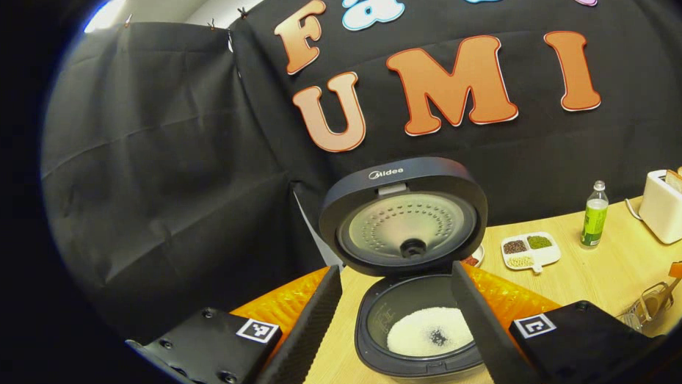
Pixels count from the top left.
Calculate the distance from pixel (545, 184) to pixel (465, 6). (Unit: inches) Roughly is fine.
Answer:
28 in
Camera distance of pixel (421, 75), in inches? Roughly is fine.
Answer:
24 in
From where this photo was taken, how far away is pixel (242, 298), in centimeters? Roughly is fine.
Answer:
82 cm
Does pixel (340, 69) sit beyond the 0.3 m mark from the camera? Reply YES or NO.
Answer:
YES
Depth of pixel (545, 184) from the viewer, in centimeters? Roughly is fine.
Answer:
53 cm
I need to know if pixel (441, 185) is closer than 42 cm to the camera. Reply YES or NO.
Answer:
YES
